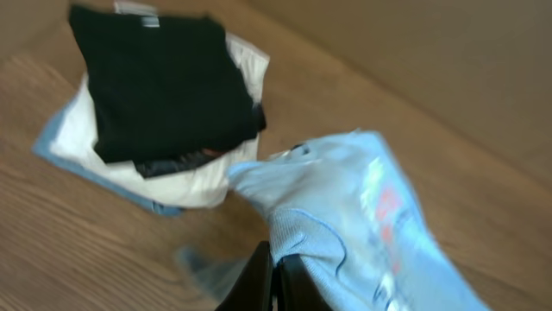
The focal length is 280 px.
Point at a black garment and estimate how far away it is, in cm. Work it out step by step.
Pixel: (173, 102)
Edge pixels: (89, 90), (232, 61)
Apparent span = sqrt((232 - 89)^2 + (90 - 61)^2) = 146 px
Physical span: about 18.7 cm
Distance from the camera = focal length * physical span / apparent span = 280 * 18.7 / 146 = 35.9 cm
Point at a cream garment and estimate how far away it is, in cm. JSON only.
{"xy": [194, 188], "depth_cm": 39.7}
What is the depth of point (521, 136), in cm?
55.2
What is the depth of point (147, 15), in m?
0.391
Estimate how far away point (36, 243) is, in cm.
38.3
